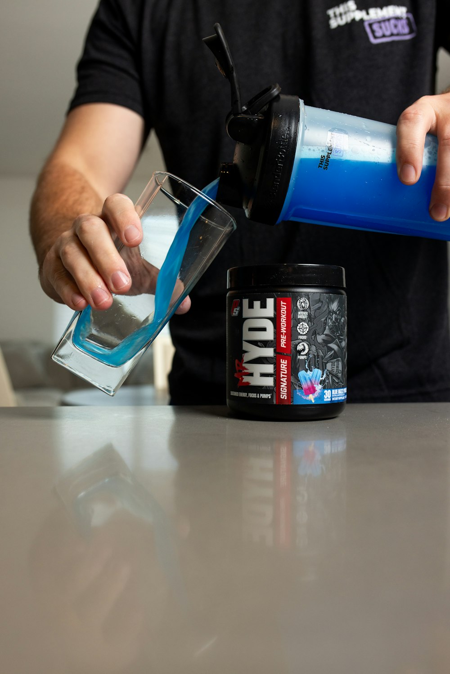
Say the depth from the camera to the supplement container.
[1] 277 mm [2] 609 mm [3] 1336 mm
[2]
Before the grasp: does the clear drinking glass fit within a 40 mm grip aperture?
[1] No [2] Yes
[1]
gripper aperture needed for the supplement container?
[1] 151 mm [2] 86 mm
[2]
